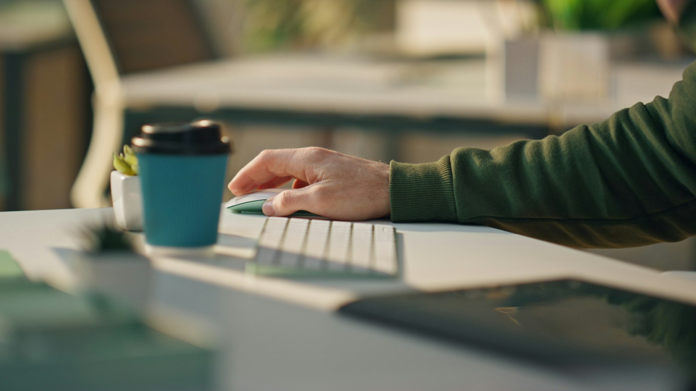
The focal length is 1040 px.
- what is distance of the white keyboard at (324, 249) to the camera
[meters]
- 0.908 m
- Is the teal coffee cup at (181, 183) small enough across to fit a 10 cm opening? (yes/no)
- yes
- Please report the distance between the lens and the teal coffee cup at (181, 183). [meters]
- 0.888 m
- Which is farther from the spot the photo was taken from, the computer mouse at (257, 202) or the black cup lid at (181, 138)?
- the computer mouse
